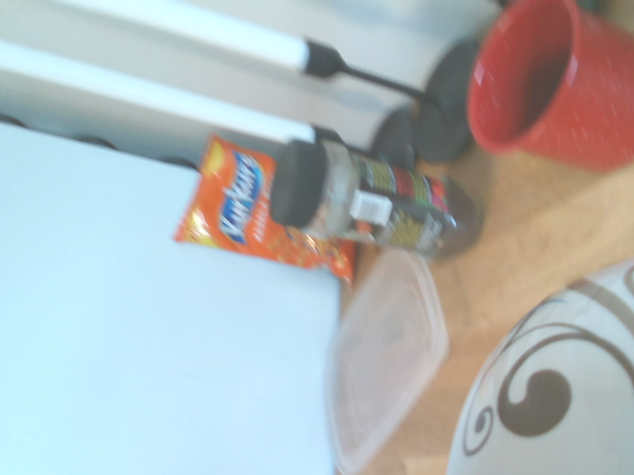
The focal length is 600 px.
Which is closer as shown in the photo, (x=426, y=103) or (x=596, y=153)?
(x=596, y=153)

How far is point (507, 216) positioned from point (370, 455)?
261 millimetres

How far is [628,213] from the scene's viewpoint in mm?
357

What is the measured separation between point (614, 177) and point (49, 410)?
20.65 inches

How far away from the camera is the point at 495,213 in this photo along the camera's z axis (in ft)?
1.541

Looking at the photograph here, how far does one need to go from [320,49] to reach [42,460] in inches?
17.59

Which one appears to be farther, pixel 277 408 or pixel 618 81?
pixel 277 408

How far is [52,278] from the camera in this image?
0.632 meters

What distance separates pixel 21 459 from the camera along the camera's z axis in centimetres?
55.3

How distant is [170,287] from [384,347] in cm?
25.1

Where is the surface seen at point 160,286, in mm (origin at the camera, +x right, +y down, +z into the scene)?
(-174, 53, 670)

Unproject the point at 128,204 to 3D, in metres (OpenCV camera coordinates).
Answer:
(-0.218, -0.040, 0.698)

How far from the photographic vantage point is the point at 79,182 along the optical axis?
0.688 meters

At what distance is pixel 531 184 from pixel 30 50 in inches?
17.97

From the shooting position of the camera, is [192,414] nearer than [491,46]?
No

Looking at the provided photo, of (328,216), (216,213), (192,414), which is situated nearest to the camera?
(328,216)

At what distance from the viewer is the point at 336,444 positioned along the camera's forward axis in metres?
0.635

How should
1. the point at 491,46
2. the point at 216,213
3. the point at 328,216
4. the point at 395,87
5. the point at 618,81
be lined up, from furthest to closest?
the point at 216,213 → the point at 395,87 → the point at 328,216 → the point at 491,46 → the point at 618,81

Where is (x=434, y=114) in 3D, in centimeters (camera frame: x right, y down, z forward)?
(11.0, -11.8, 56.6)

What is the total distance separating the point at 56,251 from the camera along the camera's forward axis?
646 mm

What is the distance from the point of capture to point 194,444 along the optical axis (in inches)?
24.06

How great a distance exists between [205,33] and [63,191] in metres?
0.302

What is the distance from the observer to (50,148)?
0.693 meters
